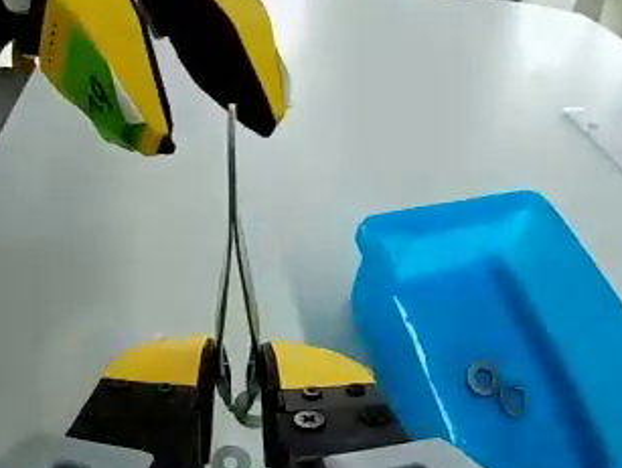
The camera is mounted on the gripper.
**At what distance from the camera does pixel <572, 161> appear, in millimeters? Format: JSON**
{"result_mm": 354}

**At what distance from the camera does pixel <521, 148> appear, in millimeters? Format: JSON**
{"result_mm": 355}

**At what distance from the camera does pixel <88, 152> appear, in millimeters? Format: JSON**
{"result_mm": 279}

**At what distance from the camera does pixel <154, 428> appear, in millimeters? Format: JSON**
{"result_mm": 70}

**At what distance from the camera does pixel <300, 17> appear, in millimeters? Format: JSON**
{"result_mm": 520}

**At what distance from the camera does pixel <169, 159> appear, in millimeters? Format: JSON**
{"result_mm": 288}

